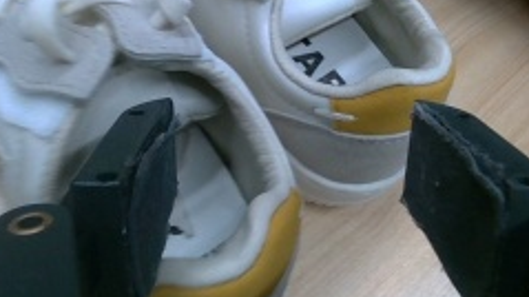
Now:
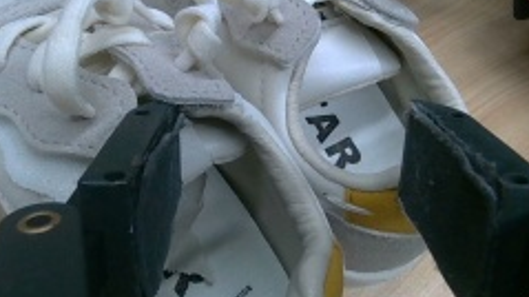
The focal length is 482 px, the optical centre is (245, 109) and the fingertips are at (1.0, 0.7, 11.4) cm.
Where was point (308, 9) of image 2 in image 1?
out of view
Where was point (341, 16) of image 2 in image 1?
out of view
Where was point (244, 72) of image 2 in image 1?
[228, 11]
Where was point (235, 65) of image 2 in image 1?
[219, 6]
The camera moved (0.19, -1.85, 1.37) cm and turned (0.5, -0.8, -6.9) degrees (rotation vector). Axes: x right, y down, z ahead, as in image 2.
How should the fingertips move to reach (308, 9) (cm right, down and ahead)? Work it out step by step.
Match in image 1: out of view, so can't triangulate
Depth by eye ≈ 10.8 cm
Right of the camera = (x - centre x) * depth / focal length = (308 - 245) * 10.8 / 482 = 1.4 cm
Down from the camera = (y - centre y) * depth / focal length = (9 - 109) * 10.8 / 482 = -2.2 cm
From the fingertips = (right, down, depth) - fingertips = (1.4, -2.2, 10.8) - (1.0, 0.7, 11.4) = (0.4, -2.9, -0.6) cm
Would the fingertips close on that exact spot? no
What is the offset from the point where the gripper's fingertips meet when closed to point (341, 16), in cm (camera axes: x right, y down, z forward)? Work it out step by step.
Match in image 1: out of view, so can't triangulate
Depth by eye ≈ 14.3 cm
Right of the camera = (x - centre x) * depth / focal length = (341 - 245) * 14.3 / 482 = 2.8 cm
Down from the camera = (y - centre y) * depth / focal length = (16 - 109) * 14.3 / 482 = -2.8 cm
From the fingertips = (right, down, depth) - fingertips = (2.8, -2.8, 14.3) - (1.0, 0.7, 11.4) = (1.8, -3.5, 2.9) cm
Would the fingertips close on that exact spot? no
